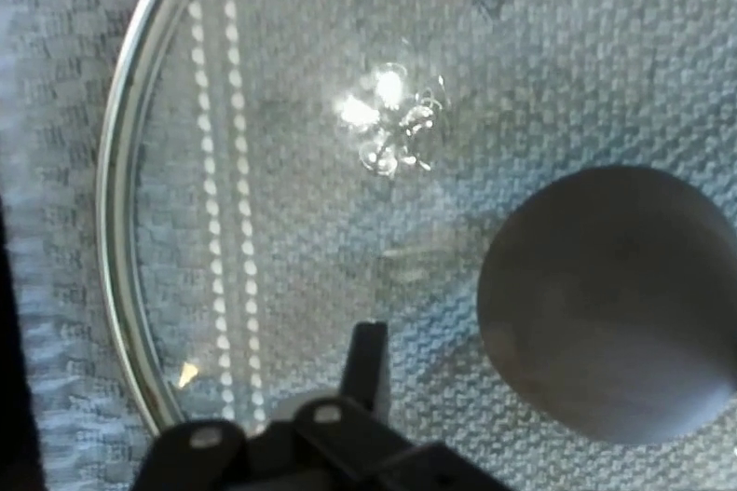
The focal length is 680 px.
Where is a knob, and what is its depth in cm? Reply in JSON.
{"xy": [619, 305], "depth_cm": 14.1}
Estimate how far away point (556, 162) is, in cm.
18.2
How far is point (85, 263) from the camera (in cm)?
18.8
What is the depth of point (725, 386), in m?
0.14
